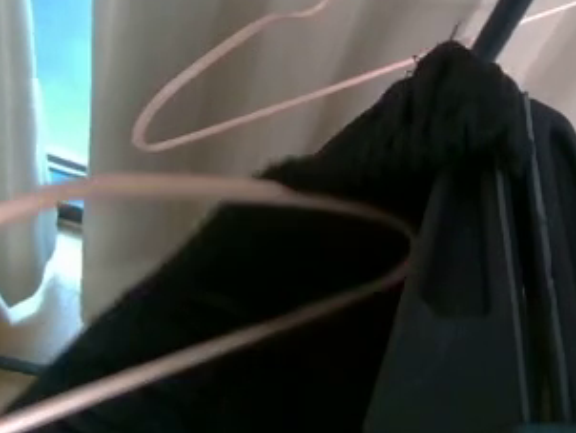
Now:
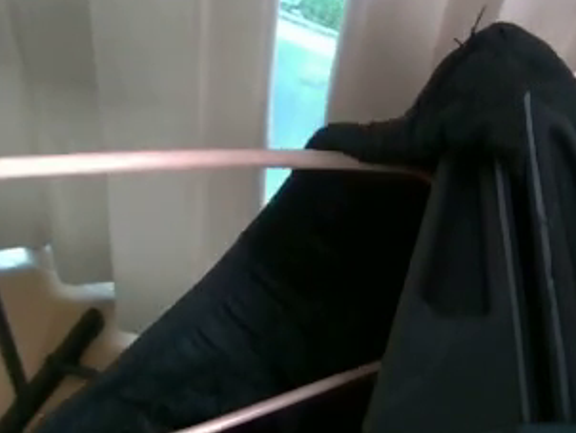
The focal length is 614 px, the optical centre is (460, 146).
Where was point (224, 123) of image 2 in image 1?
out of view
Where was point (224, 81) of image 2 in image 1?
out of view
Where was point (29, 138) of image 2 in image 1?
out of view
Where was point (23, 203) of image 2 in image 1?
out of view
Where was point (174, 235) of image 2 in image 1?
out of view
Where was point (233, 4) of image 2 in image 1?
out of view
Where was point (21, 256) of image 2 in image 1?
out of view
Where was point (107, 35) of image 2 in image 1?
out of view
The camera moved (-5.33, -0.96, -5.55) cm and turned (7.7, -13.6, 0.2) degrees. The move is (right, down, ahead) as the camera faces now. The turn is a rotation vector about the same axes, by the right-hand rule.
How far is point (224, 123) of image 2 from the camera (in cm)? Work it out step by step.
Same point in image 1: out of view, so can't triangulate
Depth ≈ 89.2 cm
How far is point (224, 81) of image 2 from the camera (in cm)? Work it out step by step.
Same point in image 1: out of view, so can't triangulate
Depth ≈ 84.6 cm
